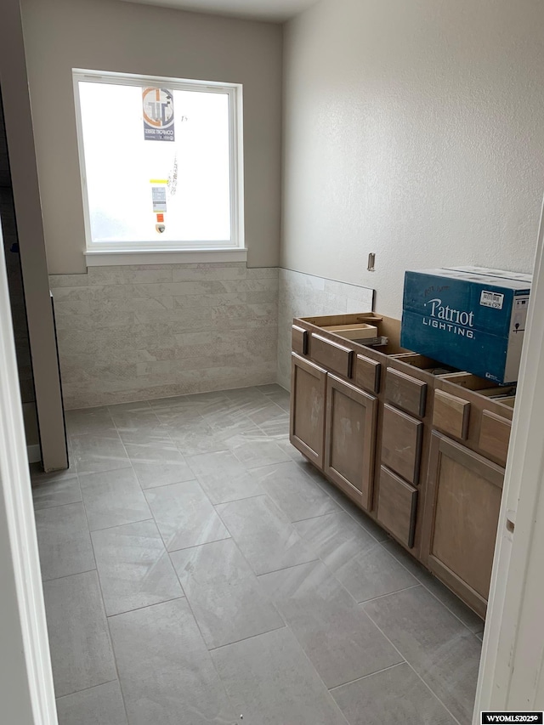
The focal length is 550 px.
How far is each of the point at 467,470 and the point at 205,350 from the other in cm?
290

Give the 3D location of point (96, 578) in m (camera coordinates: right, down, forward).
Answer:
(-0.74, 0.90, 2.32)

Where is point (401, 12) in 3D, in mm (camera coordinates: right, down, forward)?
(668, -1803, 2852)

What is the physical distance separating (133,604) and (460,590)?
125cm

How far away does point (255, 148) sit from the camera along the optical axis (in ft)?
14.2

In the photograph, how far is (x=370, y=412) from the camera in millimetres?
2539

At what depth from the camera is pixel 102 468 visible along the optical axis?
10.8ft

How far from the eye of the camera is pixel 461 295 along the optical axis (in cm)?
215

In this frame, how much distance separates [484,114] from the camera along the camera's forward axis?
2416 mm

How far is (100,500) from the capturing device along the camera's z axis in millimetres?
2938

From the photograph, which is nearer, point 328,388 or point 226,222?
point 328,388

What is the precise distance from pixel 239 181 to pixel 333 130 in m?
1.05

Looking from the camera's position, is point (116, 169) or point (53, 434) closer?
point (53, 434)

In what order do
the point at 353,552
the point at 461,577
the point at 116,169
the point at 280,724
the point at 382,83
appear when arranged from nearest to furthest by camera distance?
the point at 280,724 < the point at 461,577 < the point at 353,552 < the point at 382,83 < the point at 116,169

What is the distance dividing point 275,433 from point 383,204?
1656mm

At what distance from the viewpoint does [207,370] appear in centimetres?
461

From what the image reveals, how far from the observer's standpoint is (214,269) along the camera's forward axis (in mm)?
4430

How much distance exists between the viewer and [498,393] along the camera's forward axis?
6.81ft

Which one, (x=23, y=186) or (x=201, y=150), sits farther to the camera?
(x=201, y=150)

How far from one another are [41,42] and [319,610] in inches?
148

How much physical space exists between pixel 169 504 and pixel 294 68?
319 centimetres

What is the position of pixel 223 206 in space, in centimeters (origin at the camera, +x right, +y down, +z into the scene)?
(-40, -127, 448)

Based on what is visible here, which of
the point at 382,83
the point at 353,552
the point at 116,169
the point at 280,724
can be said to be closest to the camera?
the point at 280,724
